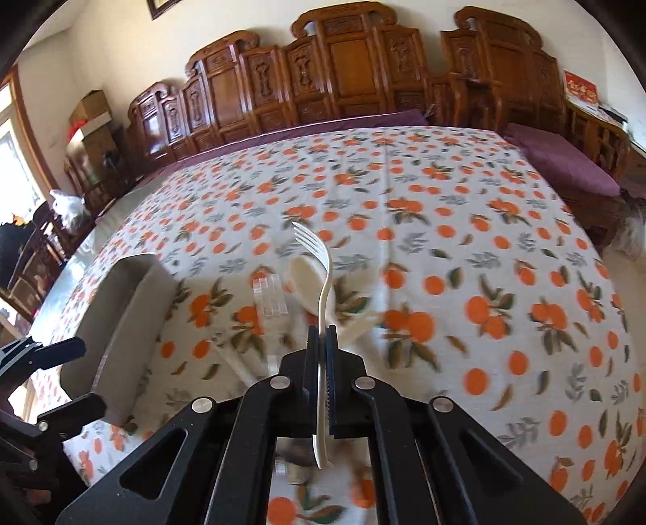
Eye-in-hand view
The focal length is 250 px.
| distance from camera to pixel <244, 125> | 1.17 m |
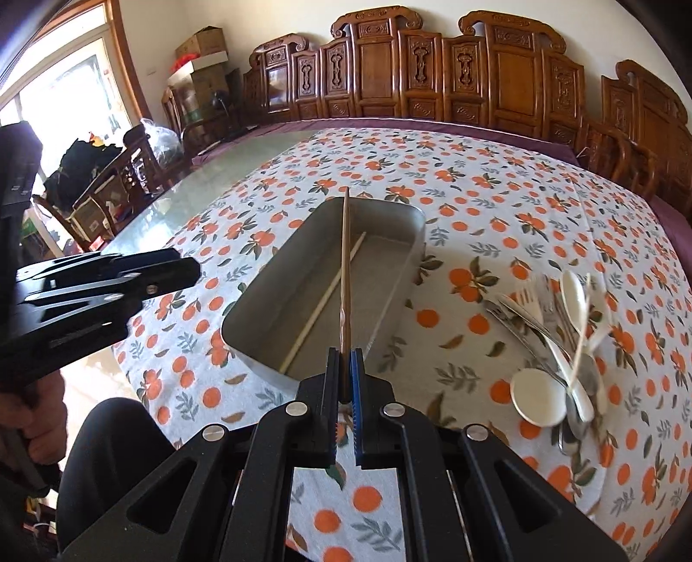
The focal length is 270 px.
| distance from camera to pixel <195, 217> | 0.48 m |
